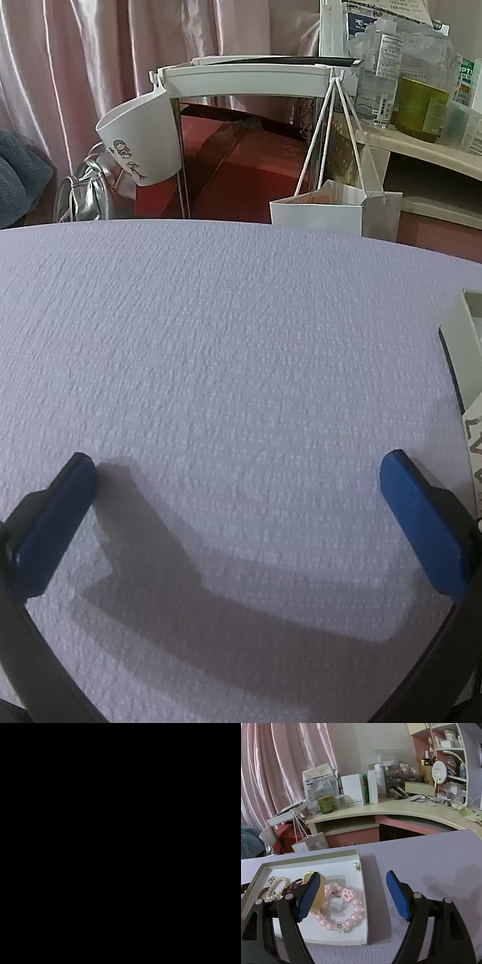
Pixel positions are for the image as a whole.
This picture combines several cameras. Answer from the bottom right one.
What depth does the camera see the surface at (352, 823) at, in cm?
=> 65.8 cm
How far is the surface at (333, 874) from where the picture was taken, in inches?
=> 9.1 in
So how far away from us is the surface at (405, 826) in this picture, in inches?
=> 20.8 in
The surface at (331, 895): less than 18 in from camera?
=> yes
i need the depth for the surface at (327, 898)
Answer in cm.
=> 18.2 cm
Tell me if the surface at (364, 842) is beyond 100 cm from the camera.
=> no
